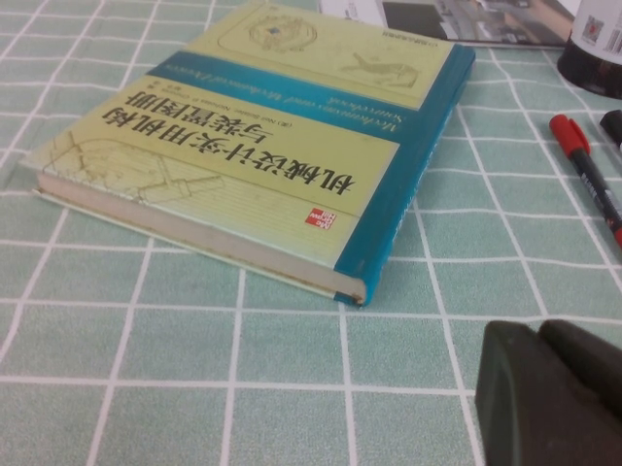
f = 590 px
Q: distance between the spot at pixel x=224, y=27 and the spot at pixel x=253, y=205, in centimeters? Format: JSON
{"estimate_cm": 21}
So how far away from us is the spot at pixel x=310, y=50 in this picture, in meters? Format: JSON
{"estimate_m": 0.43}
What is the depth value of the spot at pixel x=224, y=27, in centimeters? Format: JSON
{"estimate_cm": 45}
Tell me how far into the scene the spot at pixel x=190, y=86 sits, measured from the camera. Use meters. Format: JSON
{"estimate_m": 0.38}
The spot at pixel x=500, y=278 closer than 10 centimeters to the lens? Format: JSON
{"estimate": false}
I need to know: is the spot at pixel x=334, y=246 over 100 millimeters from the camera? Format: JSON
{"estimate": true}
